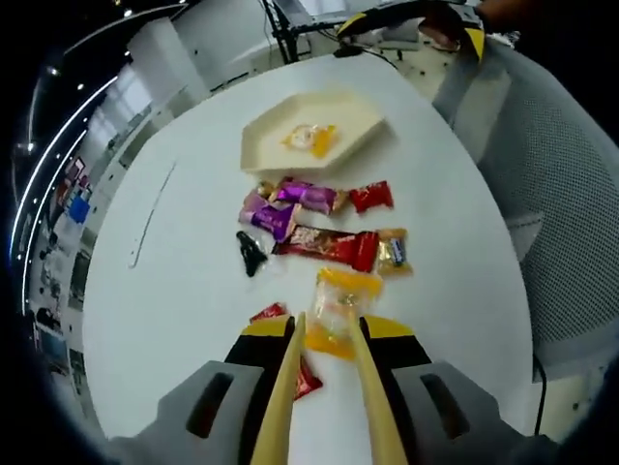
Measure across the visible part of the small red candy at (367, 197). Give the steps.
Physical span ≈ 4.2 cm
Edges: (350, 201), (391, 193)
Span in the image = √((391 − 350)² + (201 − 193)²) = 42 px
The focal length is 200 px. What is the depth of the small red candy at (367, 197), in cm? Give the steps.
Distance = focal length × physical span / span in the image = 200 × 4.2 / 42 = 20.0 cm
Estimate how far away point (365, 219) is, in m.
0.198
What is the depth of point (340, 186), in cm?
22.4
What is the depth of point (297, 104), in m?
0.321
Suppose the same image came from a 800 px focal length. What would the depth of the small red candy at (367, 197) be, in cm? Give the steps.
Distance = focal length × physical span / span in the image = 800 × 4.2 / 42 = 80.0 cm
